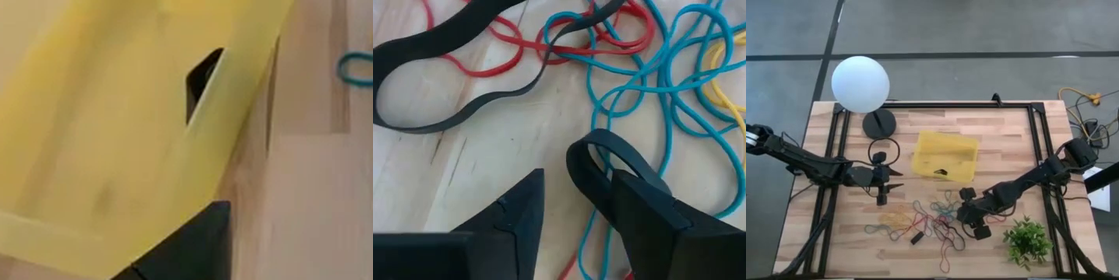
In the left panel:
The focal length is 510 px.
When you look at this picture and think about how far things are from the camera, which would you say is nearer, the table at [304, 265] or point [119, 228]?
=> table at [304, 265]
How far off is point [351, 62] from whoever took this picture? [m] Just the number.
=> 0.297
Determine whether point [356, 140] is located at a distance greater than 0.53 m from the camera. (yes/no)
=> No
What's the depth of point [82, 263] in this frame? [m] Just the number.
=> 0.231
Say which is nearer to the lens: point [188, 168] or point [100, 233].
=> point [188, 168]
